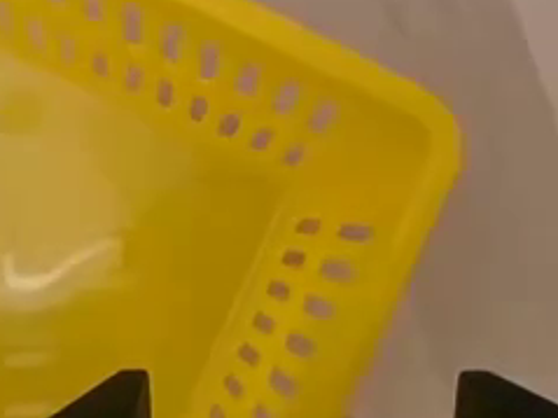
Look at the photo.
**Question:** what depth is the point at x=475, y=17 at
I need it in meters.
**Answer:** It's 0.174 m away.

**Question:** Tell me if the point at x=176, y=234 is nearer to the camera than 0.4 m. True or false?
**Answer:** True

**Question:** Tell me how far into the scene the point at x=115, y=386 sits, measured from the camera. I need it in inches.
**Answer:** I'd say 3.8 in.

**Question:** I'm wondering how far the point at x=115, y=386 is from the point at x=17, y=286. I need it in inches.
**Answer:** Close to 2.7 in.

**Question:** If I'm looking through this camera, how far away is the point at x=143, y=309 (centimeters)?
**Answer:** 15.9 cm, roughly.

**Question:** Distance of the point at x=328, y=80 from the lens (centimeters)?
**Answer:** 11.0 cm.

